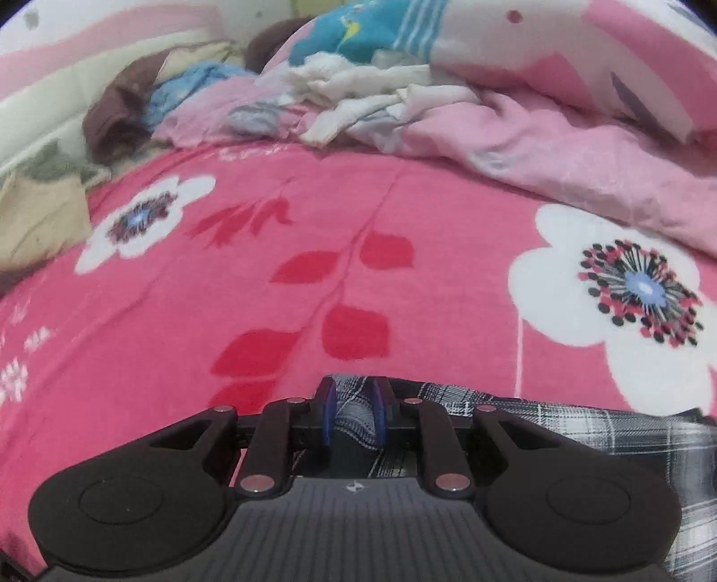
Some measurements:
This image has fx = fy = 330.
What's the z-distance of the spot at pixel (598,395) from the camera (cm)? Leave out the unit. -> 14.1
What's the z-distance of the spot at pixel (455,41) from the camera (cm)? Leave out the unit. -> 36.1
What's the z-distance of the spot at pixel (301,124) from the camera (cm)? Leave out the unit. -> 48.6
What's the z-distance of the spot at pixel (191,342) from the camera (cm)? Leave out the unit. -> 20.7
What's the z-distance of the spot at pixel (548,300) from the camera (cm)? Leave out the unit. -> 20.2
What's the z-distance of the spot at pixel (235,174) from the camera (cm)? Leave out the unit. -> 43.5
